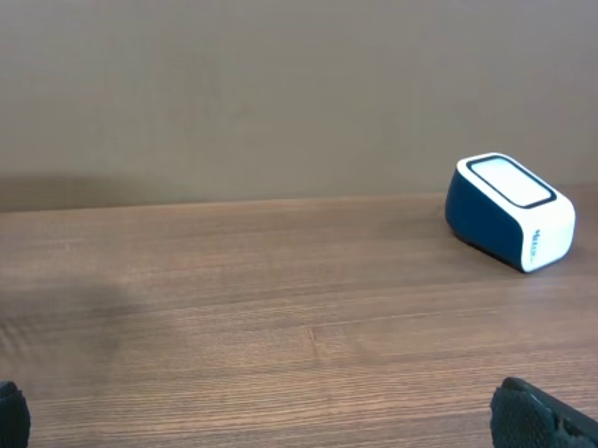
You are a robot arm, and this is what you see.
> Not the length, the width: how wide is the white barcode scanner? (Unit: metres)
0.137
